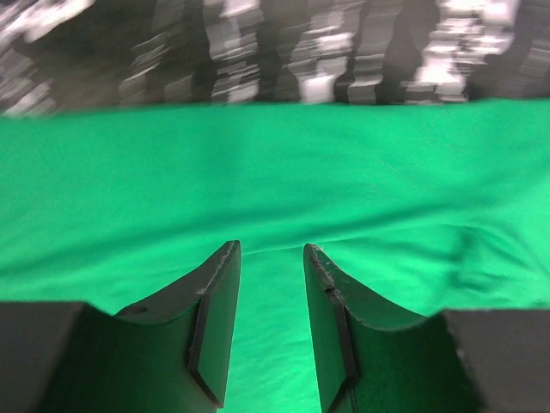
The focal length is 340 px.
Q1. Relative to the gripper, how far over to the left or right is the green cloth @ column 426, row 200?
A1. right 125 mm

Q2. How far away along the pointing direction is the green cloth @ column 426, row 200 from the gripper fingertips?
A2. about 103 mm

